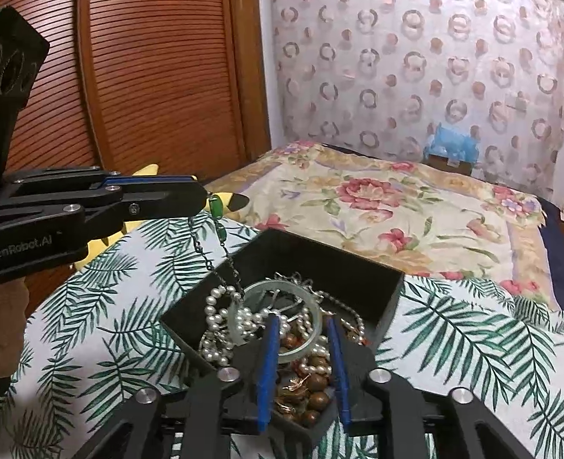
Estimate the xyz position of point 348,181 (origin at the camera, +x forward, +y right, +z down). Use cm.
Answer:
(112.0, 27.9, -20.7)

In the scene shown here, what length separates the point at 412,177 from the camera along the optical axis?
1.098 meters

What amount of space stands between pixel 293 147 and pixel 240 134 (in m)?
0.288

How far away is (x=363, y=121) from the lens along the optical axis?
185.6 centimetres

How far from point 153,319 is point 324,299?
0.171m

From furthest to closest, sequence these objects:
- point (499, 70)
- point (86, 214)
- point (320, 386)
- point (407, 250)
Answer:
point (499, 70) → point (407, 250) → point (320, 386) → point (86, 214)

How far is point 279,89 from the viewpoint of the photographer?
6.883ft

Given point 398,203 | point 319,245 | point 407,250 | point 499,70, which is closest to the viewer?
point 319,245

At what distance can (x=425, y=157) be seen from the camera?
65.13 inches

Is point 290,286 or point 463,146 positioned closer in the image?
point 290,286

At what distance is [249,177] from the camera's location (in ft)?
3.644

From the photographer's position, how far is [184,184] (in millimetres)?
129

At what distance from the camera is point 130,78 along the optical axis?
0.756 m

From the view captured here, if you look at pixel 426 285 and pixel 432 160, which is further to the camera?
pixel 432 160

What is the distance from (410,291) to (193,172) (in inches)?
43.12

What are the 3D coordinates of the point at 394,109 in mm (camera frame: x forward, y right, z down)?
(1681, 777, -873)

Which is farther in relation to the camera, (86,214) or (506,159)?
(506,159)

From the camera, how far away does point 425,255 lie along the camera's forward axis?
2.201 ft

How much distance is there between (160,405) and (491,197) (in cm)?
127.2

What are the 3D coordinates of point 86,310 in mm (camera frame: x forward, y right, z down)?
(261, -246, 91)

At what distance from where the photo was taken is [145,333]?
0.747ft

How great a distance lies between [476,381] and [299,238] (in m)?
0.187

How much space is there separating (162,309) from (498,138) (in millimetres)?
2009
